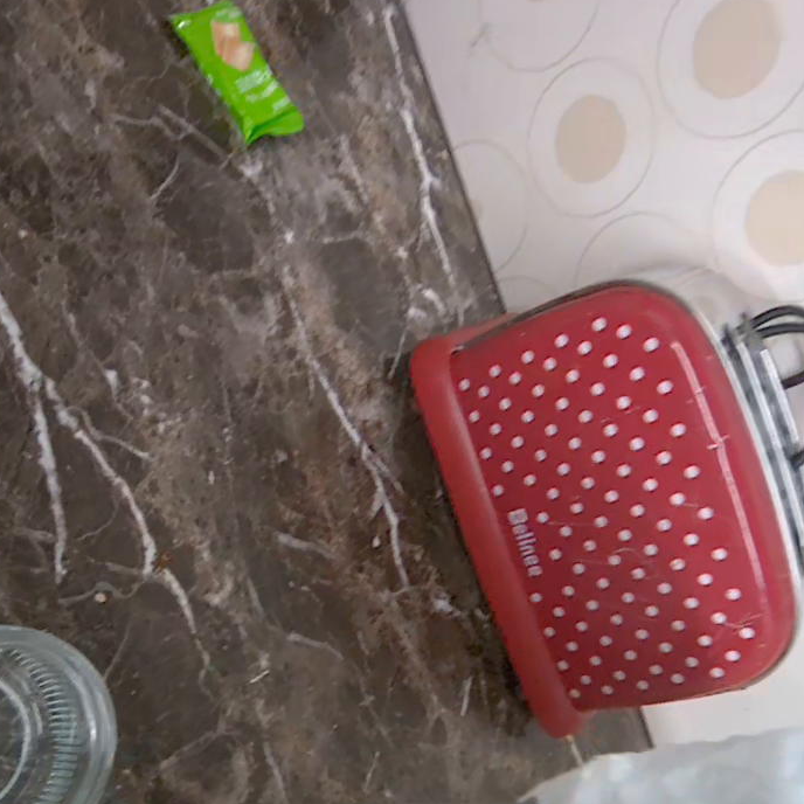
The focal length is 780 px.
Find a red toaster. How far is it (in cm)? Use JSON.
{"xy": [622, 446], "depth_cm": 46.3}
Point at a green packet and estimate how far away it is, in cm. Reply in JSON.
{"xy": [216, 33], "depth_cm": 47.2}
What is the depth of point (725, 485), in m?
0.44
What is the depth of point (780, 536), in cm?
44.9
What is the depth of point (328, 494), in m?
0.48
